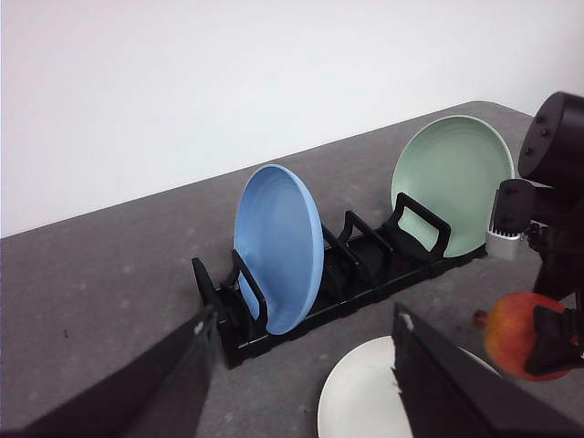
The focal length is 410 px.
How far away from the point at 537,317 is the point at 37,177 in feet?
2.40

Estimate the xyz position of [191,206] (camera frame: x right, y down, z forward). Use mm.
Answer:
(-204, -21, 752)

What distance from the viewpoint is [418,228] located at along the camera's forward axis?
61.7cm

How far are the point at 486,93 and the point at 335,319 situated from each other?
86.0 cm

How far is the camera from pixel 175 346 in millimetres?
99

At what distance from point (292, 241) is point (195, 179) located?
0.41m

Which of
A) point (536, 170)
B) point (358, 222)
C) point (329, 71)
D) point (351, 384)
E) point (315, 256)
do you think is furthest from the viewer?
point (329, 71)

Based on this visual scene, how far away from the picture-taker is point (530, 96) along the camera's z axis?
1.20 metres

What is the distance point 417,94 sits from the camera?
3.242 feet

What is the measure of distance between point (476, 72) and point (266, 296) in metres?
0.84

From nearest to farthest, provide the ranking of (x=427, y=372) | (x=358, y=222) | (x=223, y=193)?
(x=427, y=372), (x=358, y=222), (x=223, y=193)

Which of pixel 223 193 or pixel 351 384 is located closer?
pixel 351 384

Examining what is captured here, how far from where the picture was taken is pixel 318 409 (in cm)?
41.7

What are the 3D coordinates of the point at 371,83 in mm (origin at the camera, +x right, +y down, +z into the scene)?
(149, -295, 907)

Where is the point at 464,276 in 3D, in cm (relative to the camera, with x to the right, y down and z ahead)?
(22.4, 8.2, 58.0)

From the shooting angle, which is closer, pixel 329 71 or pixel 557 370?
pixel 557 370

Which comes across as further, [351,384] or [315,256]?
[351,384]

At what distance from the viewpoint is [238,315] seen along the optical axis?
1.704 feet

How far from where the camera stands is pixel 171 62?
69.0 centimetres

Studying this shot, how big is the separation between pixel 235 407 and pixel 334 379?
4.26 inches

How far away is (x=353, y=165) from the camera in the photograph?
33.33 inches

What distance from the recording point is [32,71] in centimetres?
60.6

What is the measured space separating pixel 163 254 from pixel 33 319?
0.19 m
